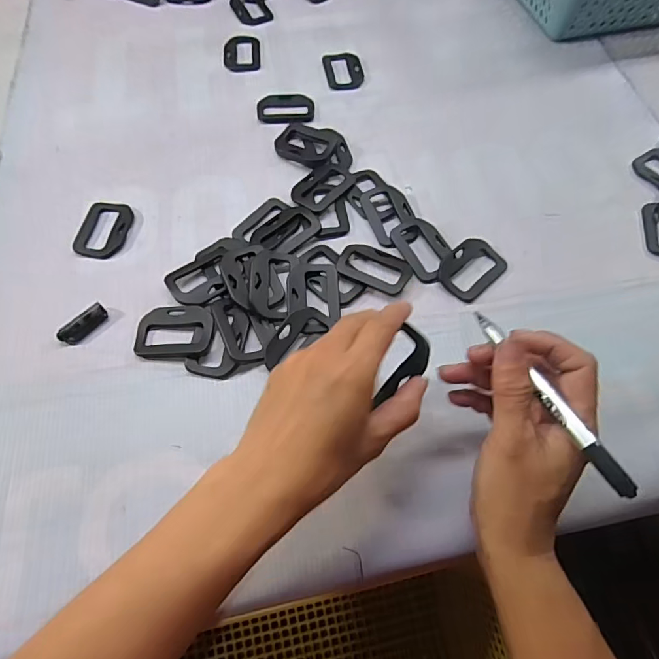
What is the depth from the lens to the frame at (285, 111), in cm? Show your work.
Edge pixels: (256, 110), (314, 108)
Physical size across the view ≈ 6.2 cm
Size in pixels = √((314 - 256)² + (110 - 108)²) = 58 px
Focal length ≈ 460 px
Distance = focal length × physical size / size in pixels = 460 × 6.2 / 58 = 49.2 cm
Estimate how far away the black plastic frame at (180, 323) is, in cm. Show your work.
Edge pixels: (136, 335), (213, 332)
Physical size across the view ≈ 6.1 cm
Size in pixels = √((213 - 136)² + (335 - 332)²) = 77 px
Distance = focal length × physical size / size in pixels = 460 × 6.1 / 77 = 36.4 cm
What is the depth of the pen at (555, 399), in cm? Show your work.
Edge pixels: (477, 311), (632, 498)
Physical size across the view ≈ 13.2 cm
Size in pixels = √((632 - 477)² + (498 - 311)²) = 243 px
Distance = focal length × physical size / size in pixels = 460 × 13.2 / 243 = 25.0 cm
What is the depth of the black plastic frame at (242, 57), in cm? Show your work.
Edge pixels: (222, 54), (260, 54)
Physical size across the view ≈ 4.4 cm
Size in pixels = 260 - 222 = 38 px
Distance = focal length × physical size / size in pixels = 460 × 4.4 / 38 = 53.3 cm
